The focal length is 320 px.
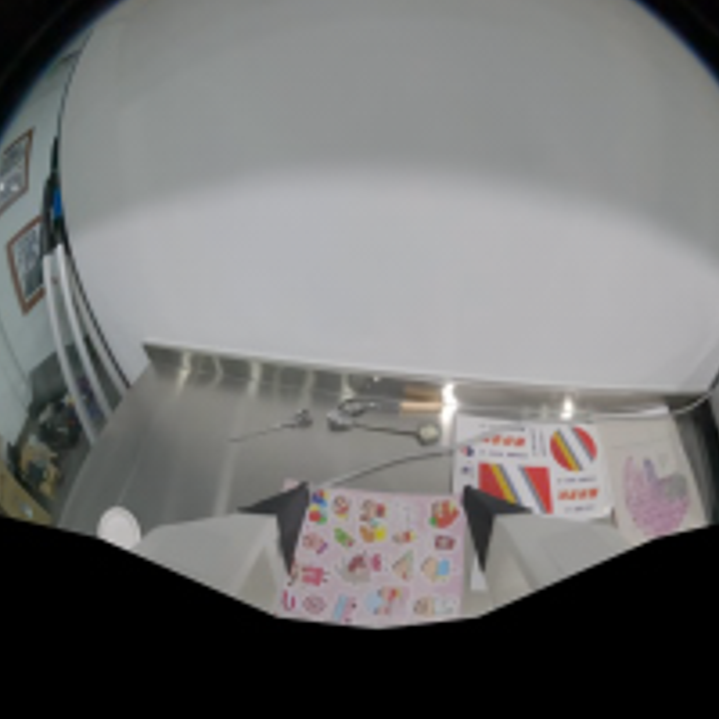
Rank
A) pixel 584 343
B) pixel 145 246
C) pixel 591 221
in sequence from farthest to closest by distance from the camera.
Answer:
pixel 145 246 → pixel 584 343 → pixel 591 221

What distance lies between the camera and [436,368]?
41.6 centimetres

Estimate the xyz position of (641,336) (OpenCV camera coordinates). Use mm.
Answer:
(396, -28, 305)

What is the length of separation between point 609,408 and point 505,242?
334 millimetres

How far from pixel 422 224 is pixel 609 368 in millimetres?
343

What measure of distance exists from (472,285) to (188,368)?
0.490 metres

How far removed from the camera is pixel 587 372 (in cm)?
36.7

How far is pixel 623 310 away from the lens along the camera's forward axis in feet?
0.963

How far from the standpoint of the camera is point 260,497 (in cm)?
34.0

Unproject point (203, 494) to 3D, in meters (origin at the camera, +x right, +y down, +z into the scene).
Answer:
(-0.201, 0.173, 0.338)

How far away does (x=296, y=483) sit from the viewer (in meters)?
0.355

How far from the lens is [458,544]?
28.1 centimetres

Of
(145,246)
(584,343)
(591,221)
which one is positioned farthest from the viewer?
(145,246)

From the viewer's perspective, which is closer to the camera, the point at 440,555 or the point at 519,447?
the point at 440,555

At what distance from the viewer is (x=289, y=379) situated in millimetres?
467

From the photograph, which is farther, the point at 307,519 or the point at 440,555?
the point at 307,519

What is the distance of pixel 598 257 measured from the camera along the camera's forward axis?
26.4 cm

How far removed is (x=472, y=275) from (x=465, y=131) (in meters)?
0.159

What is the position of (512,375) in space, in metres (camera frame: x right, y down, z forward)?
(0.209, 0.024, 0.396)

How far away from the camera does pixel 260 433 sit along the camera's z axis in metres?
0.413

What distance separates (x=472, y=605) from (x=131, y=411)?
0.580 meters

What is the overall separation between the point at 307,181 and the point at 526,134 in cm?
23.1
